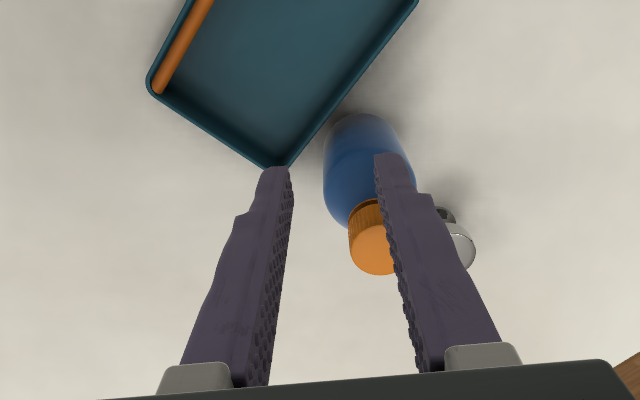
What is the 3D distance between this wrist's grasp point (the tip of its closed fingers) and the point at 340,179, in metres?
0.043

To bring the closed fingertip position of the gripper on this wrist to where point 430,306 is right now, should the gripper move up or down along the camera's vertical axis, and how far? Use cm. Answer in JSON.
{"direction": "down", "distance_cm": 3.1}

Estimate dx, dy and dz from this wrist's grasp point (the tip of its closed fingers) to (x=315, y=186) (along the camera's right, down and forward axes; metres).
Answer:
(-0.009, -0.001, 0.130)

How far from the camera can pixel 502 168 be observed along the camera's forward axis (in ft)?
0.952

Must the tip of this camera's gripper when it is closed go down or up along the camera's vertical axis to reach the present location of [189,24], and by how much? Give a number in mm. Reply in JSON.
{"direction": "up", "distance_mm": 88}

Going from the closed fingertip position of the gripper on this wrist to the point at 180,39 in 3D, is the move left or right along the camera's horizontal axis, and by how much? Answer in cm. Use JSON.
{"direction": "left", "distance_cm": 8.3}

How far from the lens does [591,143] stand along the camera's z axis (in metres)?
0.281

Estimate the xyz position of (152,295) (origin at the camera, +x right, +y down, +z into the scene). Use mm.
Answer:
(-144, 82, 350)

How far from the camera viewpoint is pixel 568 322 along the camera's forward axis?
360 millimetres

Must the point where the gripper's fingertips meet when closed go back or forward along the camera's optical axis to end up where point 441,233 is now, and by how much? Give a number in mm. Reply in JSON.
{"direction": "back", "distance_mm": 60}

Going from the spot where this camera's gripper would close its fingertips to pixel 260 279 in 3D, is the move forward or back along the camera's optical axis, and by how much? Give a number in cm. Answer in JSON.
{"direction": "back", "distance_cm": 6.6}

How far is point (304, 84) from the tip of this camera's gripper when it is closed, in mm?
114

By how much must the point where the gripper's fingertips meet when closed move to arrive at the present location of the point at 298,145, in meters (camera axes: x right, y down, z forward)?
(-0.019, -0.026, 0.097)

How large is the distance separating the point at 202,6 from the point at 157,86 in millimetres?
54

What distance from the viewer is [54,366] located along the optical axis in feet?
1.294

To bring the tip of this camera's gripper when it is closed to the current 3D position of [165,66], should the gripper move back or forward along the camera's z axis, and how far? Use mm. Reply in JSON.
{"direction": "forward", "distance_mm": 68}

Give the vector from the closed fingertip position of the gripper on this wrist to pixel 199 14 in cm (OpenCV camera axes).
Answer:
(-7.1, -9.2, 5.5)

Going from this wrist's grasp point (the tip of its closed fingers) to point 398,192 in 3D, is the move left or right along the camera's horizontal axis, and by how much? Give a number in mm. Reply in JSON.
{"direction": "right", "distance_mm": 20}
